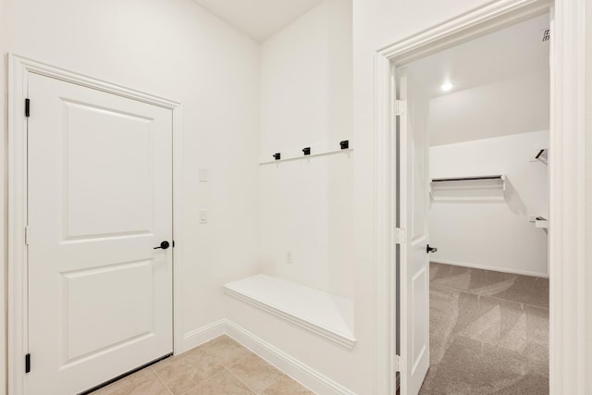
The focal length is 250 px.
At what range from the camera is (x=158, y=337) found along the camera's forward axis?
2035 millimetres

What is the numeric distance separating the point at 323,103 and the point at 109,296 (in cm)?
233

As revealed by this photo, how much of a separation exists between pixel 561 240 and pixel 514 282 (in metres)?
3.75

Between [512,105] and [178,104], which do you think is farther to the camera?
[512,105]

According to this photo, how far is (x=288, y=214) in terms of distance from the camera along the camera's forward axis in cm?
261

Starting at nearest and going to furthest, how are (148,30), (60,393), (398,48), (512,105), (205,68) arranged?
(398,48), (60,393), (148,30), (205,68), (512,105)

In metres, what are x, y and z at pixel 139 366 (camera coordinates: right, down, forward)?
(-1.22, 1.32, 1.92)

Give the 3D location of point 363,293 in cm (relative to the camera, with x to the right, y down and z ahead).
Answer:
(41, 59, 150)

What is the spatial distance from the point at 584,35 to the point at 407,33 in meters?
0.68

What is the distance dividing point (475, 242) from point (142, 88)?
5.45 metres

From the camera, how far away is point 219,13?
2.42 metres

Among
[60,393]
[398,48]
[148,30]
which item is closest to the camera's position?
[398,48]

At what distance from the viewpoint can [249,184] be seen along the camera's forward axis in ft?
9.08

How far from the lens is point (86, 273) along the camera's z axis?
171 cm

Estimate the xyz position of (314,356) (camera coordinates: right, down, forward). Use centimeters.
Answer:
(13, 113, 175)

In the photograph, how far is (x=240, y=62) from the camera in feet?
8.77

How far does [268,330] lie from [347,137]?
1.77m

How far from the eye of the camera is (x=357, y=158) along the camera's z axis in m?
1.52

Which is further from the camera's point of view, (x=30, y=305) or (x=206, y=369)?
(x=206, y=369)

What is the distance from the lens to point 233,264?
2.59m

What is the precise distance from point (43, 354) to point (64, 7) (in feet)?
7.32

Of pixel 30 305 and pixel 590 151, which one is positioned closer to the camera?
pixel 590 151

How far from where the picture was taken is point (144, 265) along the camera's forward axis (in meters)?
1.97
